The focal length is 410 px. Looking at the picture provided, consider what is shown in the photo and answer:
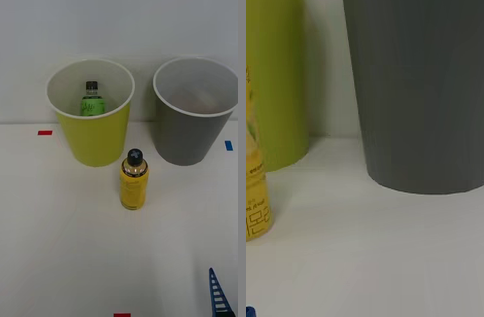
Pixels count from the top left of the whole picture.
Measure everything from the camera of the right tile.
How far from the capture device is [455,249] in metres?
0.34

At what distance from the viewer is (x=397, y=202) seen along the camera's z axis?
16.80 inches

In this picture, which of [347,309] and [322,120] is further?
[322,120]

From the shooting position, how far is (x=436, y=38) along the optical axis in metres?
0.37

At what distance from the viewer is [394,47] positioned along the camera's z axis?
386mm

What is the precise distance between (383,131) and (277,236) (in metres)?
0.15

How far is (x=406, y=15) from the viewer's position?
0.37 m

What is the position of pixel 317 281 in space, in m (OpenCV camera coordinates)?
(-0.036, 0.094, 0.306)

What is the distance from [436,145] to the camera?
1.363 ft

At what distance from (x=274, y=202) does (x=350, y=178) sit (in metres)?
0.10

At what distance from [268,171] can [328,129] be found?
15.1cm

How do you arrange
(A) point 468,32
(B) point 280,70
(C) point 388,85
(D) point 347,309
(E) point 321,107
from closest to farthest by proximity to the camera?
(D) point 347,309
(A) point 468,32
(C) point 388,85
(B) point 280,70
(E) point 321,107

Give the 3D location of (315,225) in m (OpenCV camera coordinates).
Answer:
(-0.047, 0.064, 0.388)

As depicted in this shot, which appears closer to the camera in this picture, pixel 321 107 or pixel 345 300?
pixel 345 300

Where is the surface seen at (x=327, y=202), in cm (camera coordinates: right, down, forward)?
(-3.9, 4.7, 43.3)

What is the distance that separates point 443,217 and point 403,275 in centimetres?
10.2

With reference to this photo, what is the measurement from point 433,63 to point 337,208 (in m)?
0.17

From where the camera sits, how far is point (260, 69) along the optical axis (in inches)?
18.42

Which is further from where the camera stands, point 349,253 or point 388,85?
point 388,85

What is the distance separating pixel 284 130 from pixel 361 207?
0.521 ft

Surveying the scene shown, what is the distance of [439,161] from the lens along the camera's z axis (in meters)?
0.42

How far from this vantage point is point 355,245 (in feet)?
1.15

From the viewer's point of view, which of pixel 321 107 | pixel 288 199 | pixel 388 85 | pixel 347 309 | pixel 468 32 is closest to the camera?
pixel 347 309
